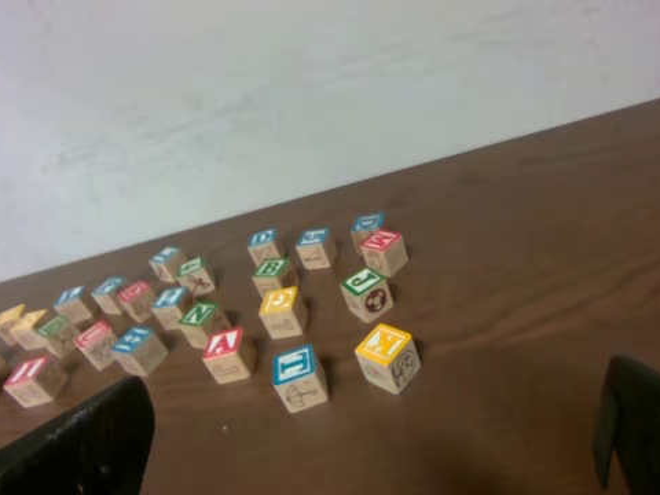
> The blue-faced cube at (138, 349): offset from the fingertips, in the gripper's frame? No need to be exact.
Move 8 inches to the left, 7 inches down and 9 inches forward.
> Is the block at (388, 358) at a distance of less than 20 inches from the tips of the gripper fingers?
Yep
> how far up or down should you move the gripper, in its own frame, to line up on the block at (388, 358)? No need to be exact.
In the gripper's frame, the vertical correction needed to align with the block at (388, 358) is 5 inches down.
